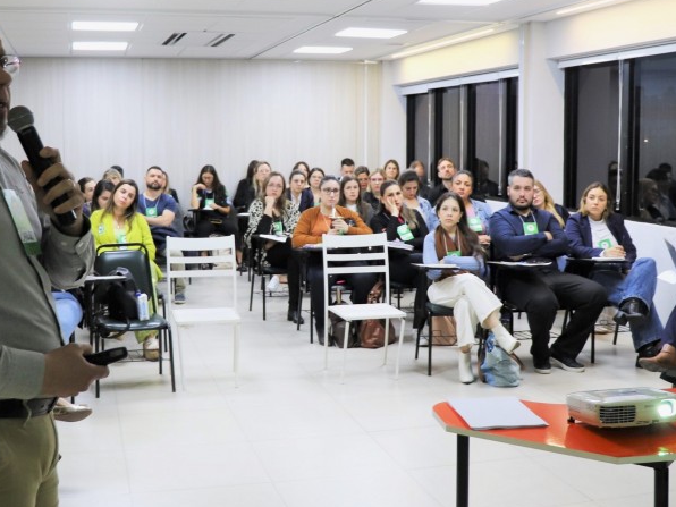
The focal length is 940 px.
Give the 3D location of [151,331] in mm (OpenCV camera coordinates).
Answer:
(-1370, 575, 6873)

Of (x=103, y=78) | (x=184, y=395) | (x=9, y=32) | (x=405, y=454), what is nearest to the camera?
(x=405, y=454)

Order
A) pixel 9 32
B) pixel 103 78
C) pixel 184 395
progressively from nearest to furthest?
pixel 184 395, pixel 9 32, pixel 103 78

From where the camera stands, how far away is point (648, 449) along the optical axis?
8.44ft

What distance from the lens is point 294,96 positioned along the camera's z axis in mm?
15301

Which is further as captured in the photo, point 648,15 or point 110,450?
point 648,15

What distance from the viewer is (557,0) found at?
28.5 ft

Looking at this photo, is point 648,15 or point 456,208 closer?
point 456,208

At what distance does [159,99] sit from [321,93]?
8.62ft

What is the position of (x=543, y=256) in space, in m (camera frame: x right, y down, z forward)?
(1.58, 0.03, 7.21)

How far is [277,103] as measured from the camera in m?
15.2

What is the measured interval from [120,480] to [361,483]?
45.3 inches

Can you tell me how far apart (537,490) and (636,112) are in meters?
5.73

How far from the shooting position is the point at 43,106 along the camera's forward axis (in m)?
14.3

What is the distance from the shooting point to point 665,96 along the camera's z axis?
28.4ft

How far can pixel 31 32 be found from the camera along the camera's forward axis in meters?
11.0

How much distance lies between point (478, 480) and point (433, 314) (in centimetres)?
254

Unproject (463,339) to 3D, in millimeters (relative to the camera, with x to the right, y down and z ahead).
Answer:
(859, 591, 6444)

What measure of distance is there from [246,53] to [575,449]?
1208cm

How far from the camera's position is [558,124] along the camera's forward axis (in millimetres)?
10274

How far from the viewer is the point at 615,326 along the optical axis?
317 inches

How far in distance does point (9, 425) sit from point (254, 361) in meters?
5.47
